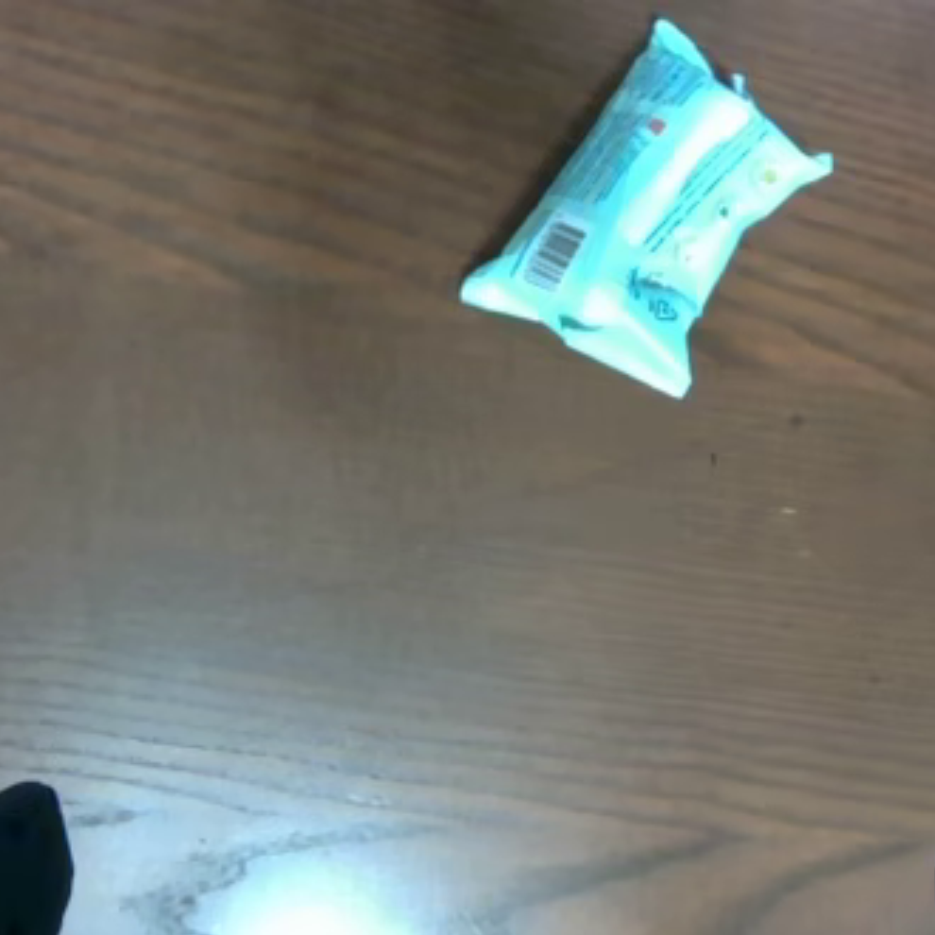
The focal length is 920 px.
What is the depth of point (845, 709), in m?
0.366
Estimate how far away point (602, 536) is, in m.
0.346
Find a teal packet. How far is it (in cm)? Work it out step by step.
Position in the image: (650, 205)
Edges: (569, 345), (752, 96)
Apparent span = sqrt((752 - 569)**2 + (345 - 96)**2) = 309 px
True span ~ 10.8 cm
Distance from the camera = focal length * true span / apparent span = 920 * 10.8 / 309 = 32.2 cm
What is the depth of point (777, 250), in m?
0.362
